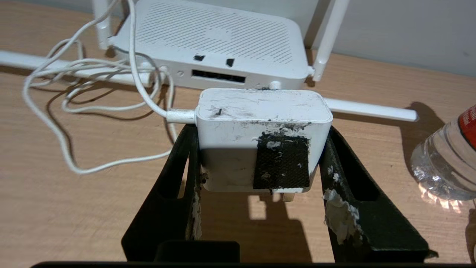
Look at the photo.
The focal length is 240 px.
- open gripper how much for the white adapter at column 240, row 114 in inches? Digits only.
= 2.2
